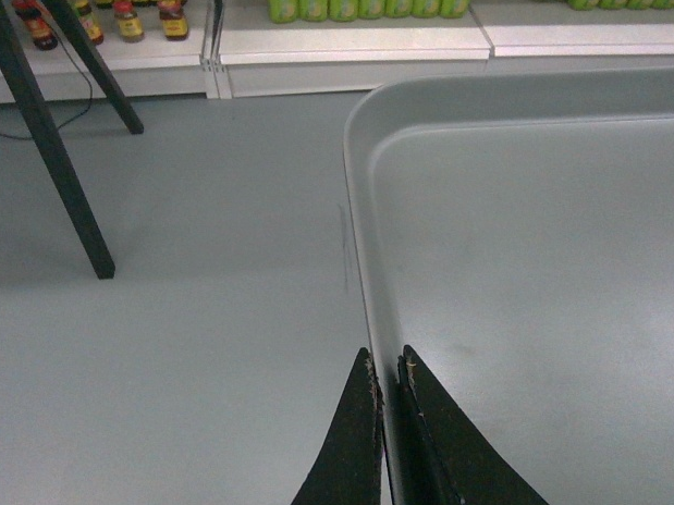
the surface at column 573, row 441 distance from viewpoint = 9.5cm
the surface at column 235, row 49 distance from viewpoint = 141.2cm
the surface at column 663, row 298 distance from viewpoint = 11.5cm
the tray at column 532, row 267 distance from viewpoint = 12.2cm
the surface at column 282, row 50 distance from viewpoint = 141.3cm
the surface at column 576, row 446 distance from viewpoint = 9.4cm
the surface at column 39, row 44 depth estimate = 138.4cm
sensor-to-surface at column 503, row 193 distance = 13.8cm
